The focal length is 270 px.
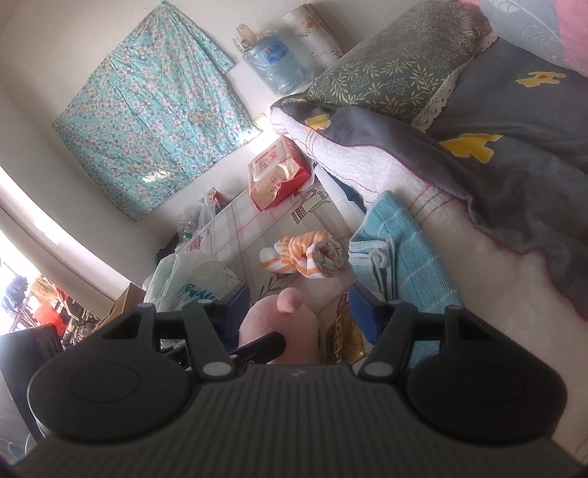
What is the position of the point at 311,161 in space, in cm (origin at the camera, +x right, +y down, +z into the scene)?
(2.4, -10.8, 47.8)

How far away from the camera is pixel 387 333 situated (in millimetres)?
73

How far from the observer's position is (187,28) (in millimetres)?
1365

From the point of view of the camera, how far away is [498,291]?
0.484 ft

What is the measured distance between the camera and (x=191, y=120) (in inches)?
66.97

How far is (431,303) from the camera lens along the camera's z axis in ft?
0.537

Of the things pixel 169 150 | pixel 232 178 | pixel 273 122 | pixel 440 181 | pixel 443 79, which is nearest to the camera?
pixel 440 181

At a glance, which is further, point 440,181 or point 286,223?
point 286,223

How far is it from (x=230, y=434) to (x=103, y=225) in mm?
2098

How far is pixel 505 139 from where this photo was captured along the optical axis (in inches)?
8.39

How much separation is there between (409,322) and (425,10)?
676 mm

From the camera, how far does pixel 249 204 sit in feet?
1.982

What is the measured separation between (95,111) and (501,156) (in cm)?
218.7

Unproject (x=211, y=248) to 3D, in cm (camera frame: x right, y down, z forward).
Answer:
(-19.5, 5.7, 59.8)

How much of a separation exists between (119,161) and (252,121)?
1033 mm

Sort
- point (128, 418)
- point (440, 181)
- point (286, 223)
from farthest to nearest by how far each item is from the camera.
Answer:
1. point (286, 223)
2. point (440, 181)
3. point (128, 418)

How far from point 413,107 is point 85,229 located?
194.0 cm

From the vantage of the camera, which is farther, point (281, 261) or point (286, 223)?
point (286, 223)

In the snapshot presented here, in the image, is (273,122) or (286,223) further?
(273,122)

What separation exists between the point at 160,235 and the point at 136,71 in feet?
4.269

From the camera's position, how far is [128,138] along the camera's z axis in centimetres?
162.6

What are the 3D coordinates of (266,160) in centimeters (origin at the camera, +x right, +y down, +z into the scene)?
(-6.1, -12.5, 53.5)

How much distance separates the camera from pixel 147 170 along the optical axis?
5.815 ft
